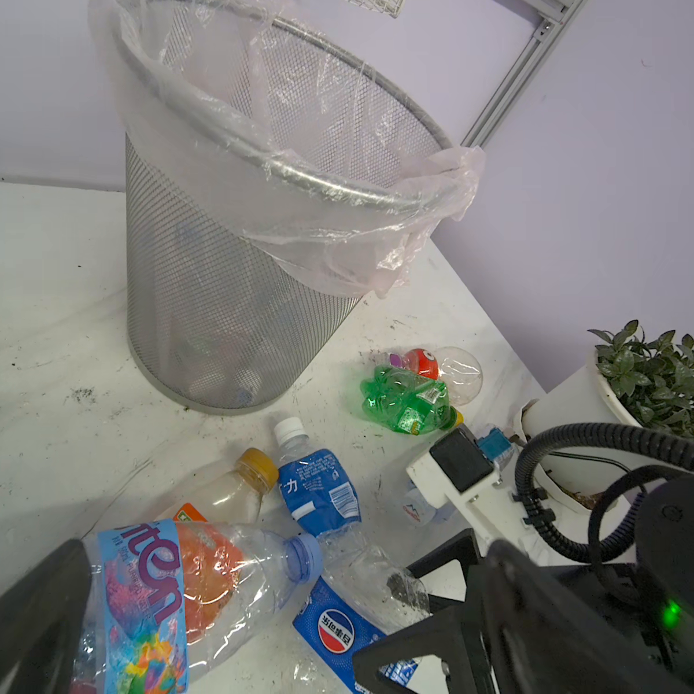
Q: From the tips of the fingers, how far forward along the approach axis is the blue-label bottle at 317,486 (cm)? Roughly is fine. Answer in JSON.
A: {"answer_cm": 21}
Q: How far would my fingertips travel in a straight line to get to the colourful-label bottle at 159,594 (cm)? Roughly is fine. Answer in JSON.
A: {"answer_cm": 19}
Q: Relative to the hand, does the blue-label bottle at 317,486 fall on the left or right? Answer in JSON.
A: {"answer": "right"}
